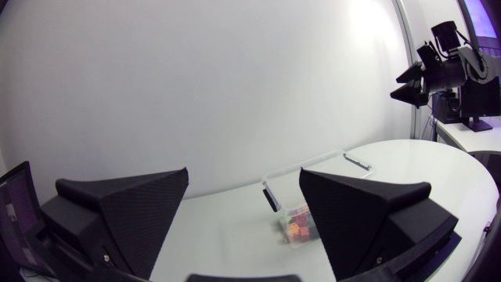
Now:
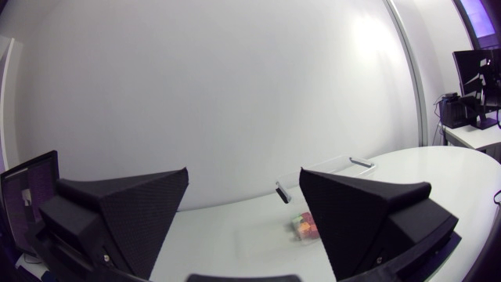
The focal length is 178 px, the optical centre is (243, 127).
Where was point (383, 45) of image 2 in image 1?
[380, 31]
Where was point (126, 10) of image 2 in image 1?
out of view
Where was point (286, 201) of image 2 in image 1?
[276, 209]
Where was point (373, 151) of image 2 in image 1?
[362, 140]
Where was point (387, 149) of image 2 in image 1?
[376, 138]
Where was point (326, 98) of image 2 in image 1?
[318, 82]
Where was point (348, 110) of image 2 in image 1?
[341, 96]
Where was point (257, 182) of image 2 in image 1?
[242, 171]
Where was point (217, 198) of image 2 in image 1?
[199, 188]
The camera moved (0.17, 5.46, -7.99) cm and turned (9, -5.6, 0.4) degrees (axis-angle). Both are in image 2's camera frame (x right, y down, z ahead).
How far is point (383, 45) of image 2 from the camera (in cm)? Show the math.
In image 1: (380, 31)
Lens distortion: too large to triangulate
Depth by eye: about 86.4 cm
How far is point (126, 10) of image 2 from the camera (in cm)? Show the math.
In image 1: out of view, so can't triangulate
Depth by eye: about 72.0 cm
